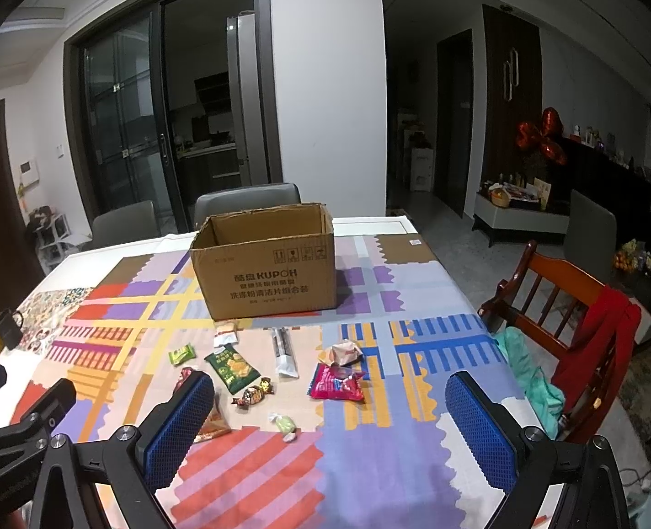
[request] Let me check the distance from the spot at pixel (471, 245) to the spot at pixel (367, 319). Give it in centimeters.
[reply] 216.6
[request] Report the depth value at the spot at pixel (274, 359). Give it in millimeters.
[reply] 411
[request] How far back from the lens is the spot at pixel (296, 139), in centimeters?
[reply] 145.0
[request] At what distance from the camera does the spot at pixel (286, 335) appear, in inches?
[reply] 17.5
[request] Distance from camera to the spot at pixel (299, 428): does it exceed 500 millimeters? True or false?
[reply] False.
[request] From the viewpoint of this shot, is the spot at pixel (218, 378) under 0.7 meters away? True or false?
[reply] True.
